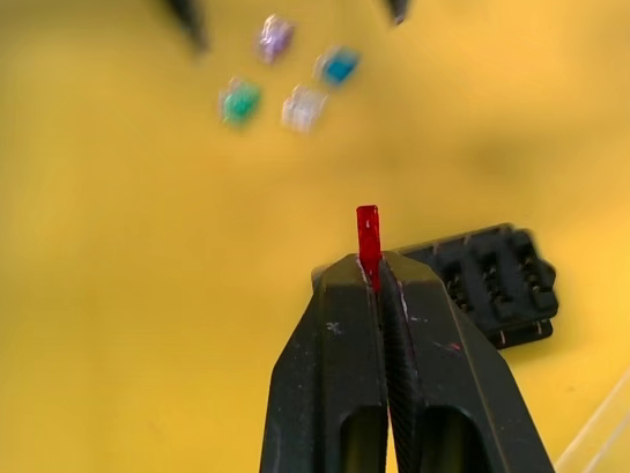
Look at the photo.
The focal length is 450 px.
The surface at [347, 281] is how far from the camera? No need to be exact. 79 millimetres
How far is the red fuse at [367, 230] from where the picture was taken? No need to be exact. 94 millimetres
In this picture, how far from the camera is the purple fuse at [273, 37]? No need to be exact. 247 millimetres
What's the distance to the surface at [384, 453] from the camera position? No need to be exact. 61 millimetres
